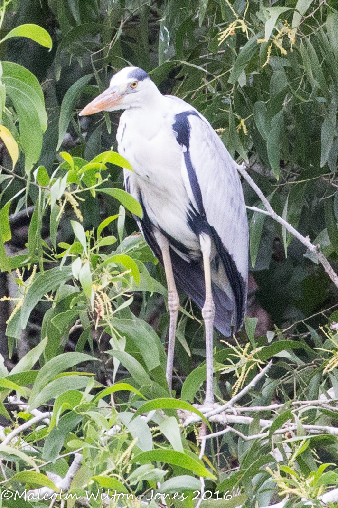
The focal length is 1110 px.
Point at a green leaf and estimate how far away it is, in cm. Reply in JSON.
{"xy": [27, 120], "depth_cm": 167.9}
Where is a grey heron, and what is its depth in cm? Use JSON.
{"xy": [184, 204], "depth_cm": 225.4}
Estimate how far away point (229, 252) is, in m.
2.319
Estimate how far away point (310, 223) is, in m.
2.569
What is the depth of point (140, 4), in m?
2.312
